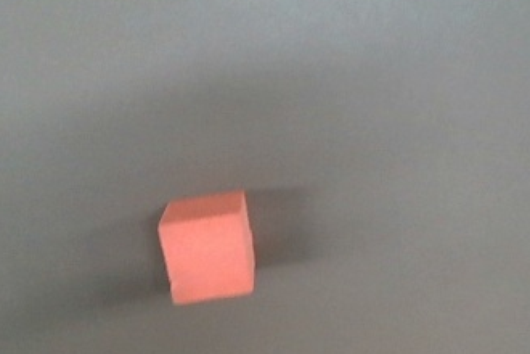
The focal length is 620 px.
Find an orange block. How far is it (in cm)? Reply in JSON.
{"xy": [204, 230], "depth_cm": 43.7}
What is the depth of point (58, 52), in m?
0.440
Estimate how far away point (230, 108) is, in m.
0.461
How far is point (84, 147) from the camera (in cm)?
46.7
